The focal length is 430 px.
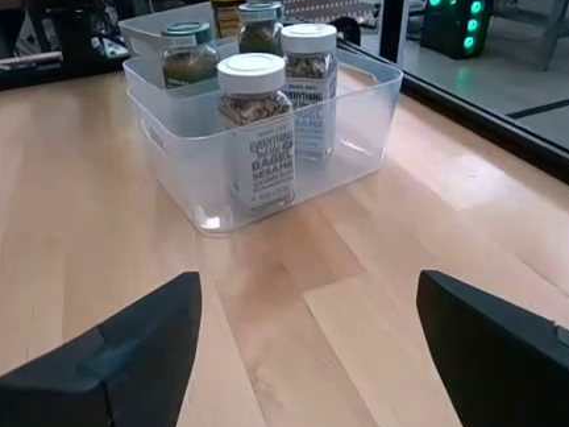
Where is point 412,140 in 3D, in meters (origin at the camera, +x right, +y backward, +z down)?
(0.118, -0.396, -0.067)

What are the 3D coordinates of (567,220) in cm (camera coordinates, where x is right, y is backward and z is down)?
(19.4, -29.5, 0.5)

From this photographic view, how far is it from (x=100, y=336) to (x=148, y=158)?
1.123 ft

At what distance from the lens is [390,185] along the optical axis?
0.339 m

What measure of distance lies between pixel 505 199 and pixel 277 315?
0.196 m

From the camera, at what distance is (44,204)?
13.31 inches

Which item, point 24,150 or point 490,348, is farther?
point 24,150

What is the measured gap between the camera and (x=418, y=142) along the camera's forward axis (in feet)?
1.286

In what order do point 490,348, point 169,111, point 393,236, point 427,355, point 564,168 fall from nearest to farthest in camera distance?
1. point 490,348
2. point 427,355
3. point 393,236
4. point 564,168
5. point 169,111

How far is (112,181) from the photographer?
362mm

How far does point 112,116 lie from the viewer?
46.9cm

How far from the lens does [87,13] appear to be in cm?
60.8

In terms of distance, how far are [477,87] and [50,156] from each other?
9.799 ft

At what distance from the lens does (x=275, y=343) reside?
0.225 meters

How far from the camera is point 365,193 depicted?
0.332 meters

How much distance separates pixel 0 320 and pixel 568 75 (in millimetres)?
3620

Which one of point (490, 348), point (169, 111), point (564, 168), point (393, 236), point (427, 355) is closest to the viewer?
point (490, 348)

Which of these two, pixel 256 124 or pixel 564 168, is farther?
pixel 564 168

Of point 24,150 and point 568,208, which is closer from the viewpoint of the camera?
point 568,208

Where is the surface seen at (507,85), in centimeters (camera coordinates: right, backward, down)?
(149.6, -288.3, -86.1)

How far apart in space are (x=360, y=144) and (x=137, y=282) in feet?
0.700

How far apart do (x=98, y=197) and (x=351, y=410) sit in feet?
0.845

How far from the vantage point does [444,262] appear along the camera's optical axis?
0.270 metres
